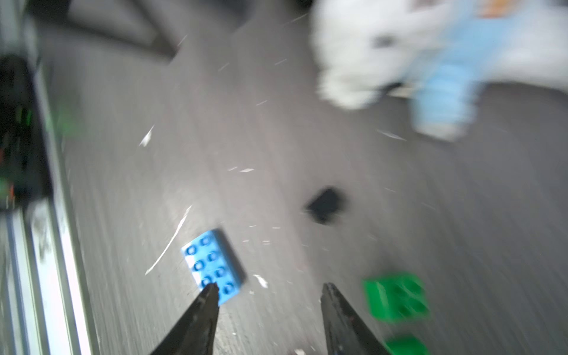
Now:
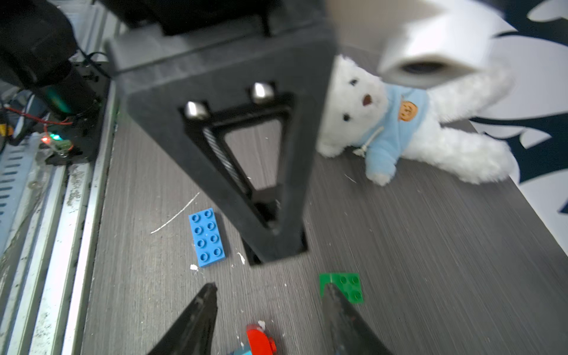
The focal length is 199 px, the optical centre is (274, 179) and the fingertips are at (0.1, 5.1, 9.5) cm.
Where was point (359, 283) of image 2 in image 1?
[420, 289]
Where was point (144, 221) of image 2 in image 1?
[134, 261]
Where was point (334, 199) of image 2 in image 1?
[371, 172]
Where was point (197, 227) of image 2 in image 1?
[196, 262]
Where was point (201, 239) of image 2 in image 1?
[204, 276]
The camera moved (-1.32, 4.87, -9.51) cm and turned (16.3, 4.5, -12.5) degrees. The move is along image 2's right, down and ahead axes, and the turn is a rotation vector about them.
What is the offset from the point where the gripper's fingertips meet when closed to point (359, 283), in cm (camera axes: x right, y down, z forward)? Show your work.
Match in image 1: (420, 289)
Lens distortion: small
With the camera's turn undone = (420, 289) rotated by (-16.3, -4.5, 12.5) degrees = (392, 407)
Shift in y = 407 - 283 = 124 px
Pixels from centre = 407 - 179 = 228 px
Depth = (focal length * move down - pixels from centre * move ahead) / shift = (199 * 4.87 - 228 * (-9.51)) / 124 = (969.13 - (-2168.28)) / 124 = 3137.41 / 124 = 25.3 cm
Right of the camera: about 10.9 cm
Down from the camera: about 12.4 cm
From the fingertips = (right, down, depth) - fingertips = (10.9, 12.4, 25.3) - (0.1, 5.1, 9.5) = (10.8, 7.3, 15.8) cm
Between the fingers? no
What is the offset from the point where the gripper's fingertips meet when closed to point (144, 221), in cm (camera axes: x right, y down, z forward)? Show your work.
Match in image 1: (134, 261)
Lens distortion: small
With the camera's turn undone = (134, 261) rotated by (-16.3, -4.5, 12.5) degrees = (58, 302)
Shift in x = 58 - 144 = -86 px
Pixels from centre = 58 - 274 = -216 px
Depth = (focal length * move right - pixels from centre * move ahead) / shift = (199 * (-1.32) - (-216) * (-9.51)) / (-86) = (-262.68 - 2054.16) / (-86) = -2316.84 / (-86) = 26.9 cm
Right of the camera: about -17.4 cm
Down from the camera: about 5.4 cm
From the fingertips = (right, down, depth) - fingertips = (-17.4, 5.4, 26.9) - (0.1, 5.1, 9.5) = (-17.5, 0.3, 17.4) cm
Between the fingers? no
